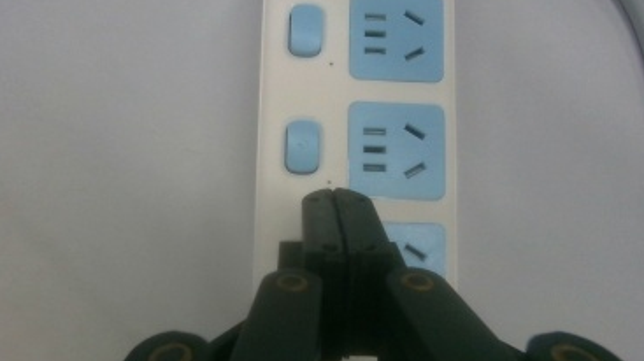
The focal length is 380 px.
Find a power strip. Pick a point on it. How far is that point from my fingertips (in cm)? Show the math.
Where the fingertips would meet: at (329, 216), depth ≈ 11.2 cm
Power strip: at (358, 99), depth ≈ 13.6 cm
Ahead = object depth - fingertip depth = 13.6 - 11.2 = 2.4 cm
Right of the fingertips ≈ 1.2 cm
Down from the fingertips ≈ -4.1 cm
Straight-line distance = √(ahead² + right² + down²) = √(2.4² + 1.2² + (-4.1)²) = 4.9 cm
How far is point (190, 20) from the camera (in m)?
0.166
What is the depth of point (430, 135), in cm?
13.6
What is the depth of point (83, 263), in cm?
15.5
